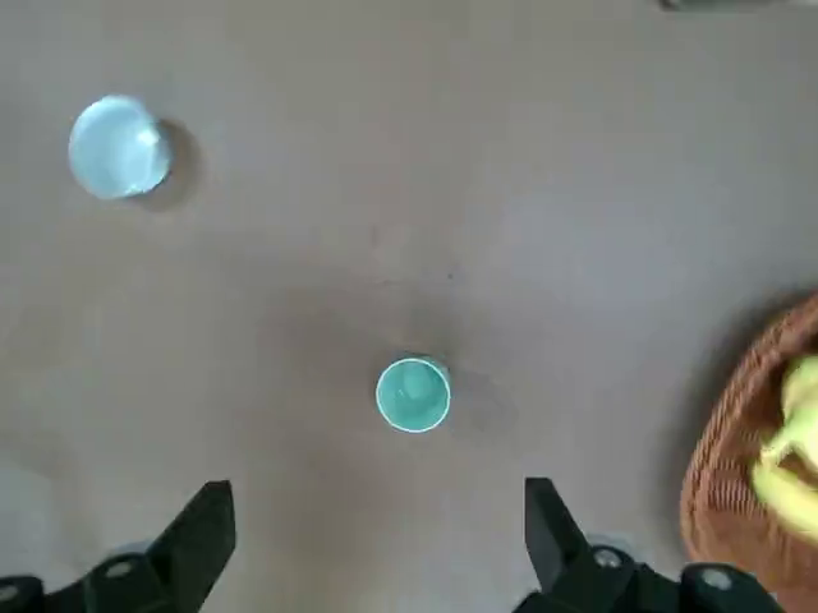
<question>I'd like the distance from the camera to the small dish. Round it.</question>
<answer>0.62m, roughly.</answer>
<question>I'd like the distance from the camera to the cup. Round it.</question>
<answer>0.57m, roughly.</answer>
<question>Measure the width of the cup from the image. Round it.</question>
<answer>Best guess: 0.08m.</answer>
